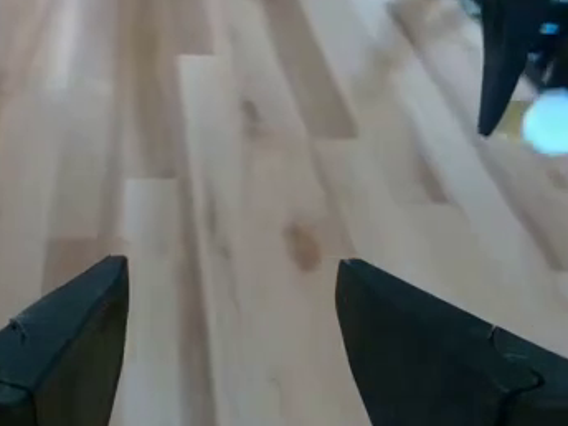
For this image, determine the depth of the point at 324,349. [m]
0.293
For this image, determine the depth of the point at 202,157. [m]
0.366
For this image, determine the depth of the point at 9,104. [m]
0.356
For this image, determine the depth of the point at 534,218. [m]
0.399
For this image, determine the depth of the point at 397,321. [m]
0.087
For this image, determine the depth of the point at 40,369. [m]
0.058
